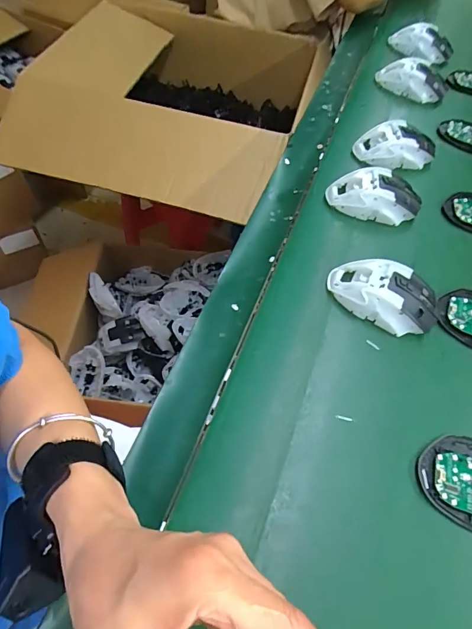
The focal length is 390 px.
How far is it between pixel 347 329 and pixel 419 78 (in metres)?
0.497

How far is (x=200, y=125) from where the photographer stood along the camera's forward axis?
0.729 meters

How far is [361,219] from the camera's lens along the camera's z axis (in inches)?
19.62

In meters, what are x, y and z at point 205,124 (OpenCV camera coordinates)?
(-0.056, -0.348, 0.722)

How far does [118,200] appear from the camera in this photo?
1.379 m

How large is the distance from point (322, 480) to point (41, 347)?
25.9cm

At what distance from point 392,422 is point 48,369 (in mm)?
302

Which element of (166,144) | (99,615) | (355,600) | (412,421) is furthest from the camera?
(166,144)

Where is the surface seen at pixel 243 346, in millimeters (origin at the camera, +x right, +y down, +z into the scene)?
(8, 33, 398)

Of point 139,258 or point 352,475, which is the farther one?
point 139,258

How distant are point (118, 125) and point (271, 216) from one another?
1.973 feet

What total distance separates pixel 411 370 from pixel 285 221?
223 millimetres

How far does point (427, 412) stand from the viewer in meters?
0.372

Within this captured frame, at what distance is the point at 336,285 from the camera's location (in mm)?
430

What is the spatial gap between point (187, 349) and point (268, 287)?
119mm

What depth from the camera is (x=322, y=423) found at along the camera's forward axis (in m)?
0.357

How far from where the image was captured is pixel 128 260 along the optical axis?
3.126ft

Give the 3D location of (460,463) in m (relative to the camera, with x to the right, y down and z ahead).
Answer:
(0.194, 0.129, 0.341)

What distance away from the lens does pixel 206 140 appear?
2.582 feet

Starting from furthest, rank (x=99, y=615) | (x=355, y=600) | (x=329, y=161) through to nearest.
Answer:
(x=329, y=161), (x=355, y=600), (x=99, y=615)

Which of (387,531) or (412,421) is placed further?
(412,421)

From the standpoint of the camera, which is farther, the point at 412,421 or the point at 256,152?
the point at 256,152

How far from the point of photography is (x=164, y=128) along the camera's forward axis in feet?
2.633
